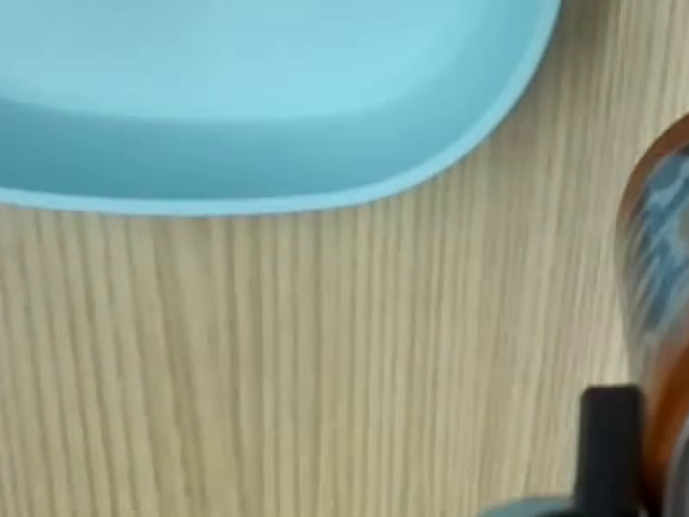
point <121, 113> distance to camera (m) = 0.332
estimated depth of point <405, 208> (m) = 0.333
point <162, 334> distance from viewpoint (m) = 0.355
